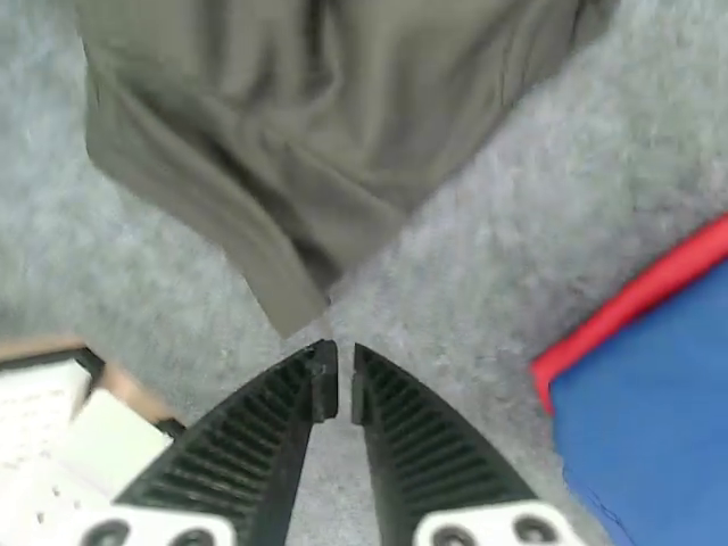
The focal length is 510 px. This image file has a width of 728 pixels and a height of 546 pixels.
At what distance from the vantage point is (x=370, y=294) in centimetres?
23.7

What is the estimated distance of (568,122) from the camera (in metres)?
0.216

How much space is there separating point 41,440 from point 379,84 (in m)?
0.214

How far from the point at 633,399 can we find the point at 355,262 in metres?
0.127

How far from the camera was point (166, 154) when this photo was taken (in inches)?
8.13

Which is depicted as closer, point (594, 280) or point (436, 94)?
point (436, 94)

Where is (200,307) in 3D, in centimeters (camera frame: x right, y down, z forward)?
(-7.9, 1.5, 23.2)

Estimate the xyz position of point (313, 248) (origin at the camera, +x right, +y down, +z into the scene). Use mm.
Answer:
(-27, -11, 226)

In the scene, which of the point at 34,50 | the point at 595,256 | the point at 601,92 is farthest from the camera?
the point at 595,256

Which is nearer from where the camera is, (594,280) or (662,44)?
(662,44)

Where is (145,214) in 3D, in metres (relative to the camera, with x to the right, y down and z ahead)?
(-0.096, -0.025, 0.215)

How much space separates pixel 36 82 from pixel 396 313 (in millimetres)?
172

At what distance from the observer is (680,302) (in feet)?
0.733

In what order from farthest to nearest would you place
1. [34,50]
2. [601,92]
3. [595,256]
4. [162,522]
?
[595,256] > [601,92] > [34,50] > [162,522]

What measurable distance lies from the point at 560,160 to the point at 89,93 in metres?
0.191

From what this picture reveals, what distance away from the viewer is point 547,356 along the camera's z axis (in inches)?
9.79

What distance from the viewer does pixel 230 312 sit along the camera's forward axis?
234mm

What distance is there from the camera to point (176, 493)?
8.1cm

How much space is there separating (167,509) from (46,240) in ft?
0.593

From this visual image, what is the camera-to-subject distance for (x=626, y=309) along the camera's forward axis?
237 millimetres

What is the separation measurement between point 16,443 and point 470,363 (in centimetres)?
21.1

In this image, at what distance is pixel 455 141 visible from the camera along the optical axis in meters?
0.214
